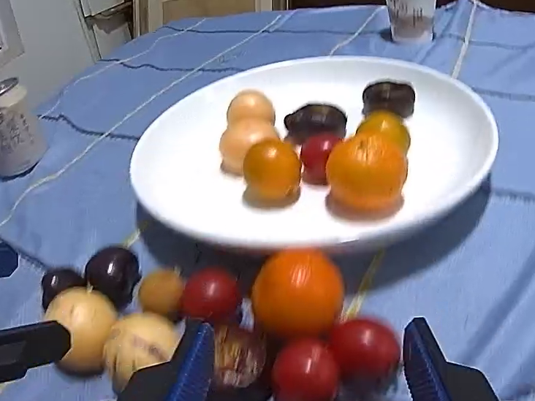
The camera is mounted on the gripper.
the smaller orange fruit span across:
1.4 in
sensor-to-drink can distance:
14.5 in
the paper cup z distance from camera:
19.7 in
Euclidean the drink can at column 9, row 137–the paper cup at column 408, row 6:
18.6 in
